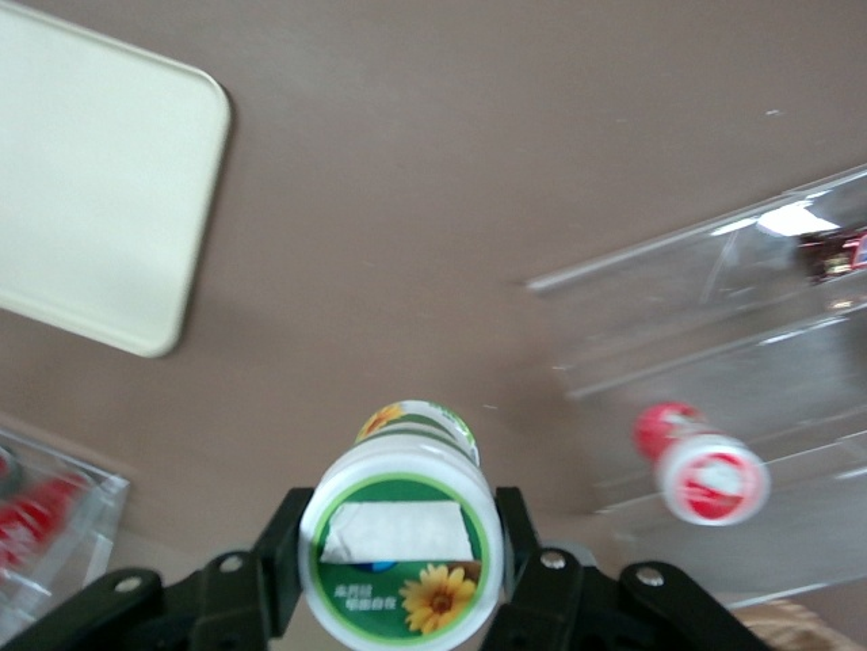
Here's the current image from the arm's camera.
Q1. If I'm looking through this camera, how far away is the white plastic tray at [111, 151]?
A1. Roughly 47.2 cm

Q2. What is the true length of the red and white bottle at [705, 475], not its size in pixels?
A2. Roughly 9.8 cm

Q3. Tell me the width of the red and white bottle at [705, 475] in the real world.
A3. Roughly 5.5 cm

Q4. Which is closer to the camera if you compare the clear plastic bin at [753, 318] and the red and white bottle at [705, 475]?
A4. The red and white bottle

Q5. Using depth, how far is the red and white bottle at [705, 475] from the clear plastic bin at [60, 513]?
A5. Roughly 54.5 cm

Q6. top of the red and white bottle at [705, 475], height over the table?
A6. Roughly 17.2 cm

